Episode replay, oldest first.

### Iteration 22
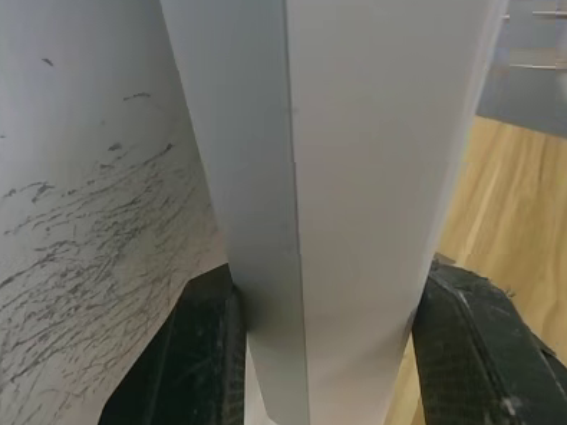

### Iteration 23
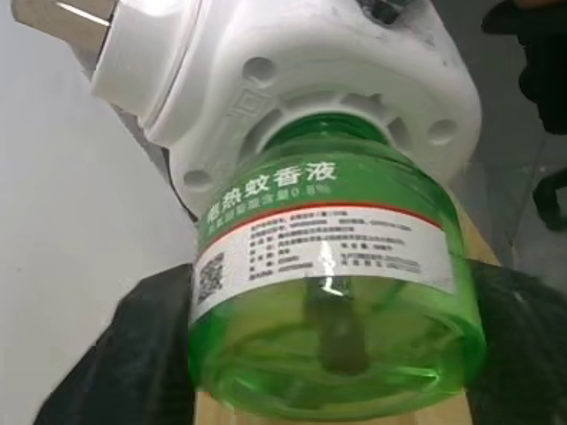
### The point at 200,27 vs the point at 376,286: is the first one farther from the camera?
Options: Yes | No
Yes

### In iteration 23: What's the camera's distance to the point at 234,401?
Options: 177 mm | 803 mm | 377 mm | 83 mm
83 mm

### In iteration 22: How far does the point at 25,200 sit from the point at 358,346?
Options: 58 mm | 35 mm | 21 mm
58 mm

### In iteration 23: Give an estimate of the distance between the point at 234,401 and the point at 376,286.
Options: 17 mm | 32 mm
32 mm

